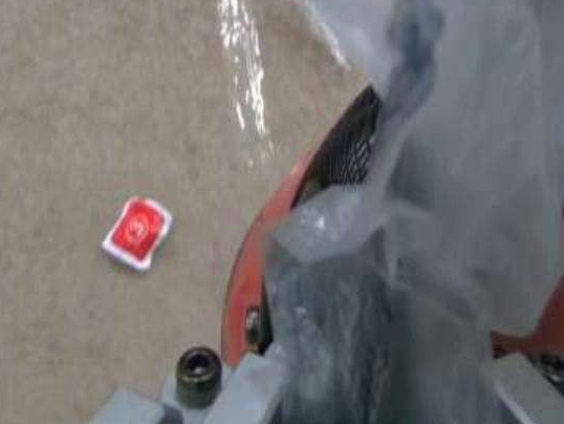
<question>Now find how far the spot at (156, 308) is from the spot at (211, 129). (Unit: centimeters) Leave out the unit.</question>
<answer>15</answer>
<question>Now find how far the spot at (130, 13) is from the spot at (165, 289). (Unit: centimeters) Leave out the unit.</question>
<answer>24</answer>
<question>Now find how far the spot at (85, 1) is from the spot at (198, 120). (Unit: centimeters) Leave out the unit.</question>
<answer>16</answer>
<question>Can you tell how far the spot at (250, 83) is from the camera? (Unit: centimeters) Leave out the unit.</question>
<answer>57</answer>
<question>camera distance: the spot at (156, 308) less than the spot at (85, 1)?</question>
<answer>Yes.</answer>
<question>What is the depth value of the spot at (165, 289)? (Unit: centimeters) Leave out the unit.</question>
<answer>47</answer>
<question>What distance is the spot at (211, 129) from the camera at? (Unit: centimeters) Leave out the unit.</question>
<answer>54</answer>
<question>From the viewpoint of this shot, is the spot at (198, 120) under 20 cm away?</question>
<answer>No.</answer>
